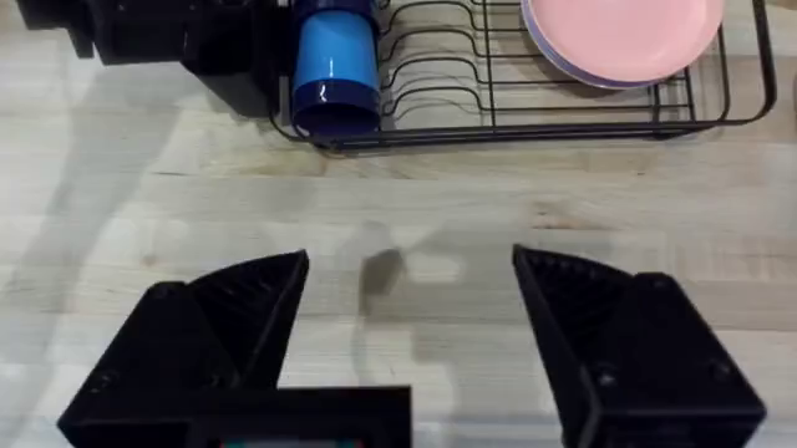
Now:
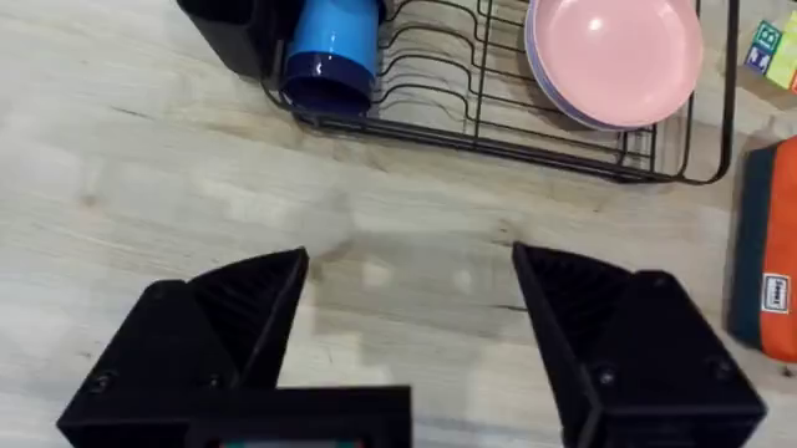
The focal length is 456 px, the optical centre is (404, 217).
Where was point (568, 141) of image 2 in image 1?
[593, 108]
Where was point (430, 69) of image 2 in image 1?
[434, 69]
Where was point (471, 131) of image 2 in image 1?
[489, 121]
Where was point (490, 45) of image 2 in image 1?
[490, 32]
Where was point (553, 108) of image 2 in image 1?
[570, 79]
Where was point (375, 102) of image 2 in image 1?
[386, 115]
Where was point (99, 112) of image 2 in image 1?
[143, 179]
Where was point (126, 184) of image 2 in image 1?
[178, 240]
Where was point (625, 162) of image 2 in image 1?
[662, 116]
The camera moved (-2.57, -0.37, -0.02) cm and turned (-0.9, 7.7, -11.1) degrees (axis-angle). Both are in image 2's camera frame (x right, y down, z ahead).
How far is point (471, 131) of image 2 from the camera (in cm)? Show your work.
Same point in image 1: (489, 121)
Lens distortion: small
Corrected for the turn = (489, 121) rotated by (0.9, -7.7, 11.1) degrees = (445, 127)
Parallax in x = 445 - 471 = -26 px
Pixels from centre = 445 - 404 = 41 px
Depth = (focal length * move right - pixels from centre * move ahead) / parallax = (456 * (-2.57) - 41 * (-0.02)) / (-26) = (-1171.92 - (-0.82)) / (-26) = -1171.1 / (-26) = 45.0 cm
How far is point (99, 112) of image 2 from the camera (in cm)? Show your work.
Same point in image 1: (143, 179)
Lens distortion: small
Corrected for the turn = (143, 179) rotated by (0.9, -7.7, 11.1) degrees = (69, 107)
Parallax in x = 69 - 99 = -30 px
Pixels from centre = 69 - 404 = -335 px
Depth = (focal length * move right - pixels from centre * move ahead) / parallax = (456 * (-2.57) - (-335) * (-0.02)) / (-30) = (-1171.92 - 6.7) / (-30) = -1178.62 / (-30) = 39.3 cm
